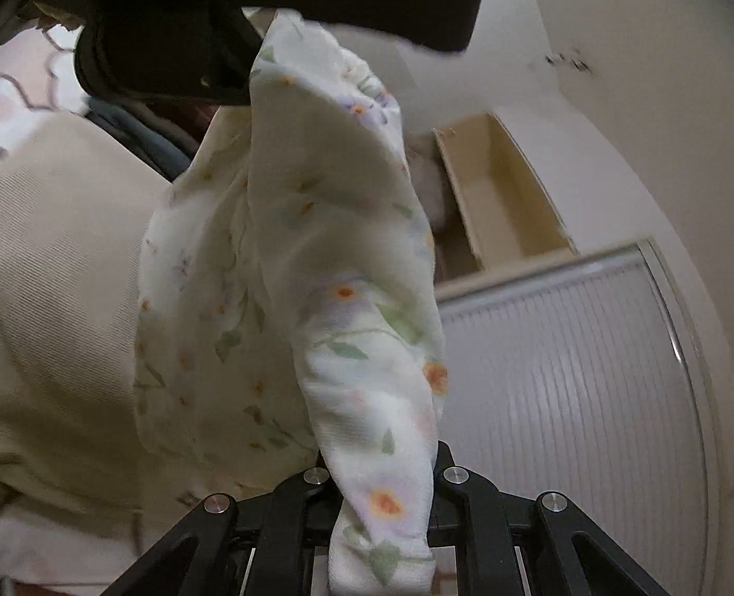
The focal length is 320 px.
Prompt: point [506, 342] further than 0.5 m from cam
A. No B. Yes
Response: B

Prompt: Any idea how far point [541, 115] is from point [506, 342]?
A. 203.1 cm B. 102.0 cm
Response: B

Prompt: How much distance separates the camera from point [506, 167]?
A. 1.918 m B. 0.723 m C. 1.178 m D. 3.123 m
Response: C

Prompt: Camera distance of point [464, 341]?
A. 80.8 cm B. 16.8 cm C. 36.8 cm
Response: A

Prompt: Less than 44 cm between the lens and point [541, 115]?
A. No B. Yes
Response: A

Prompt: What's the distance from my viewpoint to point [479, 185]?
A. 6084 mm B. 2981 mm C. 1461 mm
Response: C

